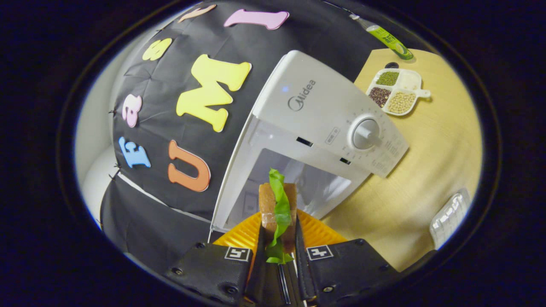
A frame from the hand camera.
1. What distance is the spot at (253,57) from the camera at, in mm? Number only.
401
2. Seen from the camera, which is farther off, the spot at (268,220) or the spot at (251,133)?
spot at (251,133)
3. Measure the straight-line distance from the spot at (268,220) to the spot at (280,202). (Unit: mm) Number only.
23
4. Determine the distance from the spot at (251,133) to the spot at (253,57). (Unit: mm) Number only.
497
